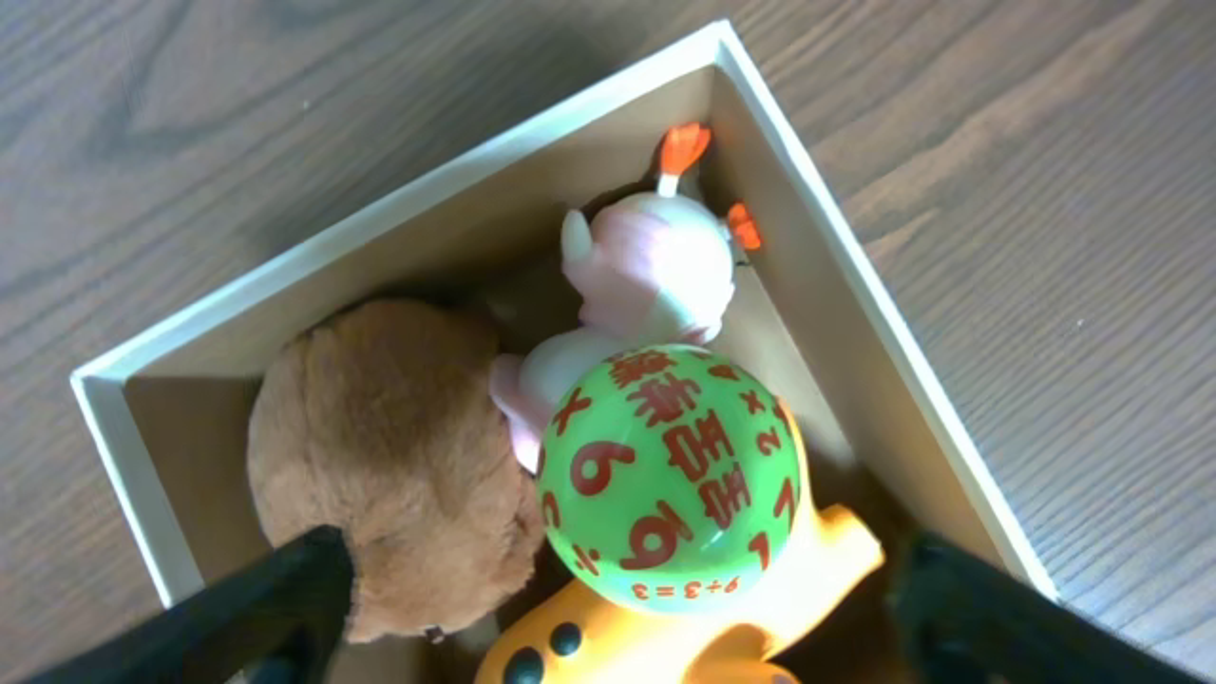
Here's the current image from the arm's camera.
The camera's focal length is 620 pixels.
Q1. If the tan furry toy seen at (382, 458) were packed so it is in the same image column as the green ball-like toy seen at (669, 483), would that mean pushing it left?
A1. No.

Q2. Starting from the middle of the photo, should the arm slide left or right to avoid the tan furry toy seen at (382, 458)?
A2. Right.

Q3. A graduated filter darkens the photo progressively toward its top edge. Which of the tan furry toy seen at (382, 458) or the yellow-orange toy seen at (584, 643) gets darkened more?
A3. The tan furry toy.

